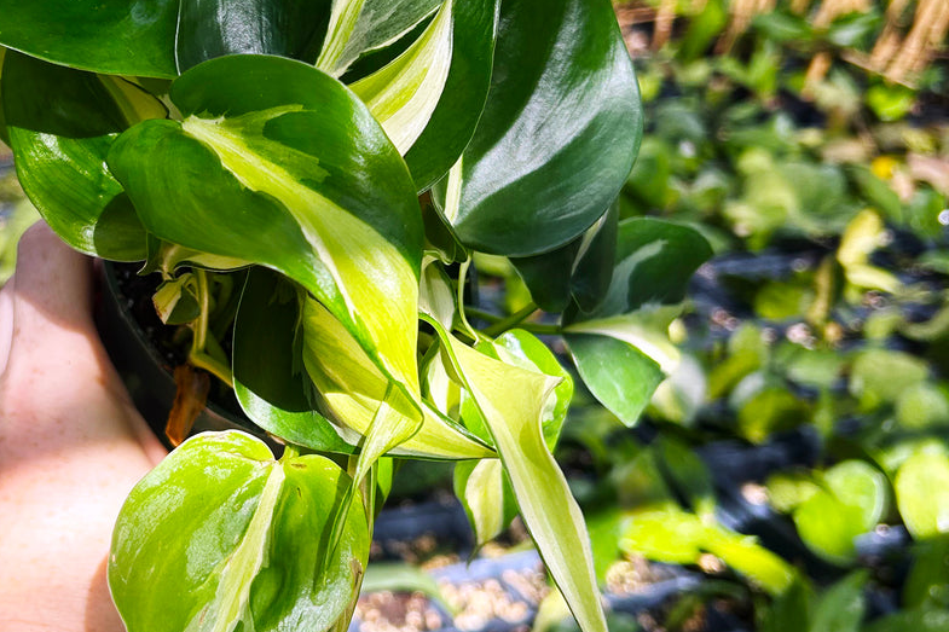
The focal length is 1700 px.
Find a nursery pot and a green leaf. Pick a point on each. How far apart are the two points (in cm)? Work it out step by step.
Nursery pot: pixel (152, 355), depth ≈ 53.5 cm
Green leaf: pixel (220, 604), depth ≈ 42.8 cm
Offset across the image ≈ 5.8 cm
Depth offset = 53.5 − 42.8 = 10.7 cm
Straight-line distance = √(offset across the image² + depth offset²) = √(5.8² + 10.7²) = 12.2 cm
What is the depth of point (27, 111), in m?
0.482
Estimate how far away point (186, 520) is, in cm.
43.3
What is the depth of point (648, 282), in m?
0.558
